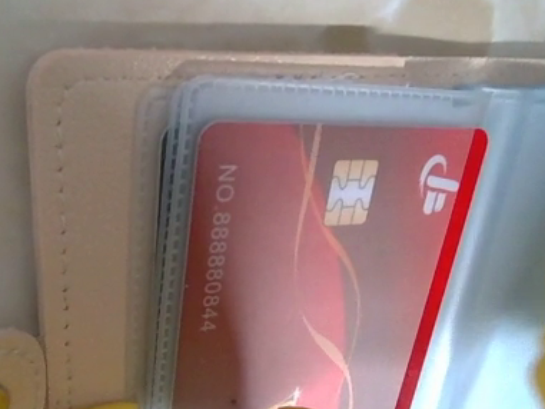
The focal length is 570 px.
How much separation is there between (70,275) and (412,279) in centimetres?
6.5

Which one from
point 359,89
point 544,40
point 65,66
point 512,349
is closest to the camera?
point 65,66

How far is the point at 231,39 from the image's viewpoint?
0.268 ft

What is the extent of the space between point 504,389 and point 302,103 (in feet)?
0.367

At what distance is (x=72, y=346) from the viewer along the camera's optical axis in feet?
0.269

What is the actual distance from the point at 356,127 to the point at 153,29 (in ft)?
0.116

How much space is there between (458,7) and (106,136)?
0.068 m

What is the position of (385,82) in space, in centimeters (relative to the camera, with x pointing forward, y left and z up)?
(9.6, -1.8, 2.0)

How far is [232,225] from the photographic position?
8.5 cm

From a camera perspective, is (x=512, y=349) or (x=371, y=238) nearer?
(x=371, y=238)

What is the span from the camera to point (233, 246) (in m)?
0.086

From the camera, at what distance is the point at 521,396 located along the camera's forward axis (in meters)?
0.165

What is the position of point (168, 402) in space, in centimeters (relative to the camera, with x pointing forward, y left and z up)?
(9.1, 1.7, -3.3)

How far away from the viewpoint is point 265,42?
0.085 metres

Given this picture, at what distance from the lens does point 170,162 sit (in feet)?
0.255

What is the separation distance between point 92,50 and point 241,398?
6.3cm

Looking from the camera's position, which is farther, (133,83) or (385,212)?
(385,212)

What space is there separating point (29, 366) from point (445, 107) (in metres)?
0.079

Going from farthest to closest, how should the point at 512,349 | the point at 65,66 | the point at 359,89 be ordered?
1. the point at 512,349
2. the point at 359,89
3. the point at 65,66

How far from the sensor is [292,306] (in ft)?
0.318

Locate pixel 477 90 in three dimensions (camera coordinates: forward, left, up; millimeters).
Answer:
(106, -36, 20)

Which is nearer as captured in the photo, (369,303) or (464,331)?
(369,303)

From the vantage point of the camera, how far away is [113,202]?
0.257 feet
